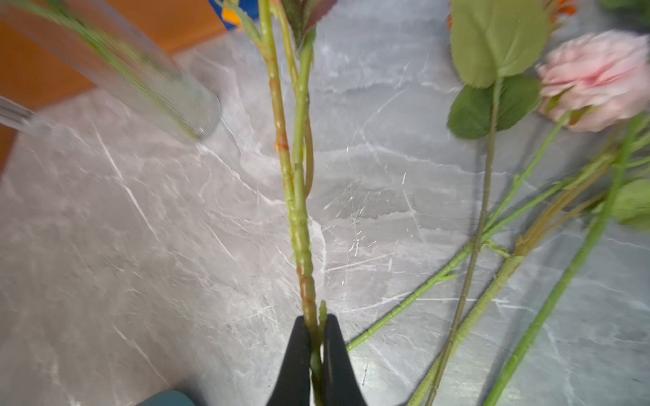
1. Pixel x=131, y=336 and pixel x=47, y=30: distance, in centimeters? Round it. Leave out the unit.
32
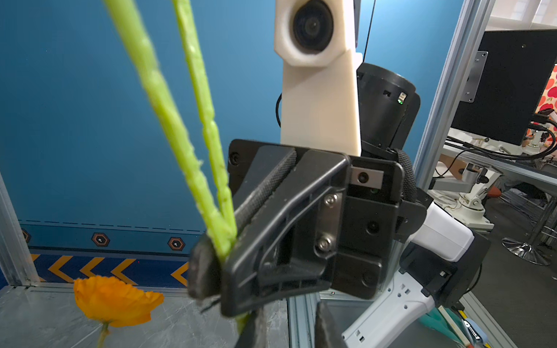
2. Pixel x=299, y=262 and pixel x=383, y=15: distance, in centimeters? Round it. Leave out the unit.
53
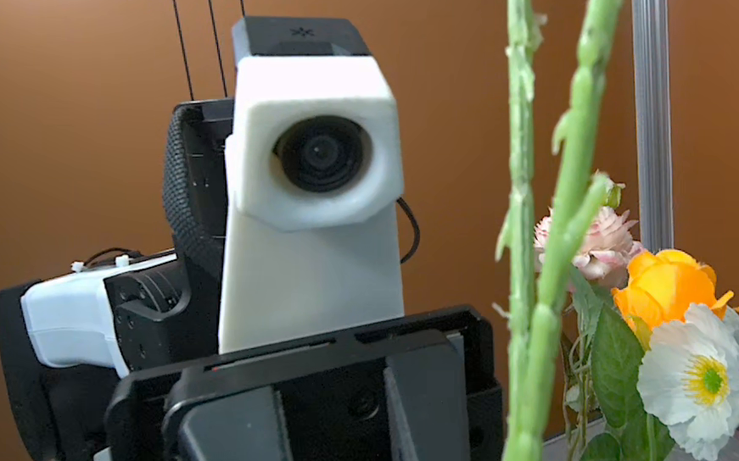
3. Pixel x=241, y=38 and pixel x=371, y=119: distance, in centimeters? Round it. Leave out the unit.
4
